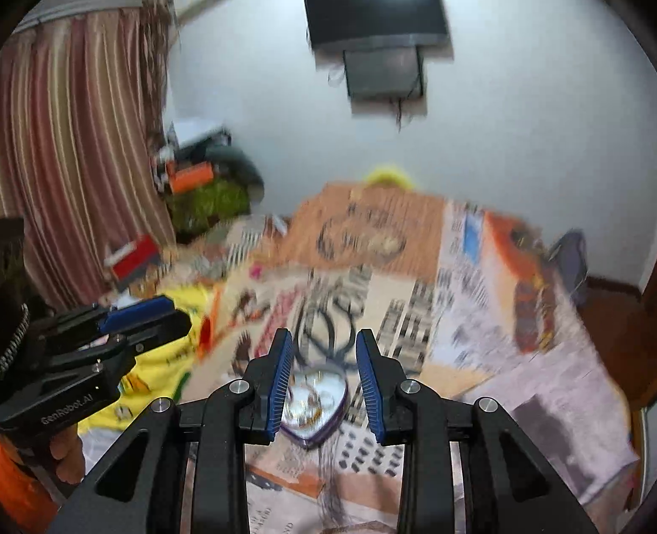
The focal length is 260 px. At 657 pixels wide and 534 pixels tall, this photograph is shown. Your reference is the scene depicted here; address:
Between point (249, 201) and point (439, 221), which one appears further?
point (249, 201)

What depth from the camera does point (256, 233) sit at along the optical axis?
1.094 m

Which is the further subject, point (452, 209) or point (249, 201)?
point (249, 201)

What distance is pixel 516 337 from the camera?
0.349 m

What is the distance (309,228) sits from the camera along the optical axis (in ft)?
2.273

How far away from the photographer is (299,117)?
4.599ft

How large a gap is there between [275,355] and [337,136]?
151.9cm

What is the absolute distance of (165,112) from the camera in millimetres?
1602

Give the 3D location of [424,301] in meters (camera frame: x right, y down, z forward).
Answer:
(0.164, 0.058, 0.425)

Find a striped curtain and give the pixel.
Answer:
(75,162)

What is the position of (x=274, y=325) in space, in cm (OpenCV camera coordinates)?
(-8.2, 8.9, 38.6)

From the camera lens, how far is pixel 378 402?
7.5 cm

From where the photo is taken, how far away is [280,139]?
60.09 inches

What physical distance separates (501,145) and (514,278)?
0.973 m

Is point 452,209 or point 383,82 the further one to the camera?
point 383,82

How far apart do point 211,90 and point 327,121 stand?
0.976 m

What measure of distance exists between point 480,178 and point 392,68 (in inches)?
29.01

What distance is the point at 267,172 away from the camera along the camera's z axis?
1697mm
